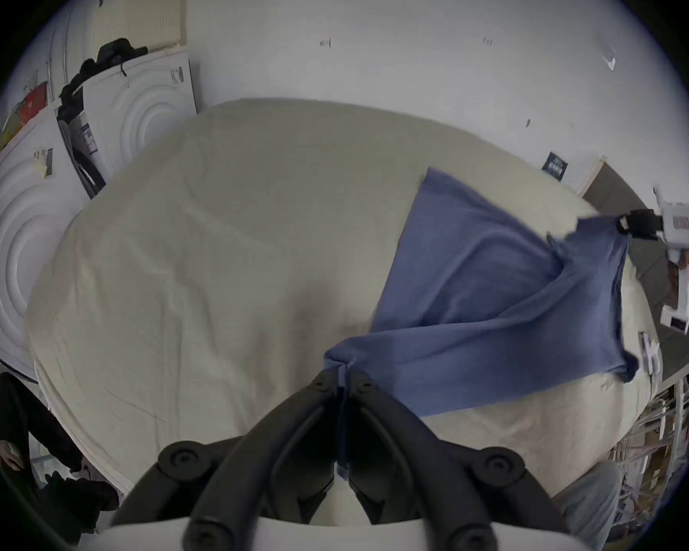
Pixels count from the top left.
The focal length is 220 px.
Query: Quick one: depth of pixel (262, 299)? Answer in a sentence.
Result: It's roughly 197 mm from the lens.
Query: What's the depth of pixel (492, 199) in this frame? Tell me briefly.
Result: Approximately 362 mm.
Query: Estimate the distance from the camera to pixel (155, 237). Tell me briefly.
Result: Roughly 222 mm.
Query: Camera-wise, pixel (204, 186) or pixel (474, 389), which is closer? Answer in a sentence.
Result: Pixel (474, 389) is nearer the lens.
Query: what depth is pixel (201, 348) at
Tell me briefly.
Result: Roughly 163 mm.
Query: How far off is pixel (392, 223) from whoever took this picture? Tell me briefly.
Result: Depth: 275 mm.
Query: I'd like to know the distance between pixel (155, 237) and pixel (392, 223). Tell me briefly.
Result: About 321 mm.
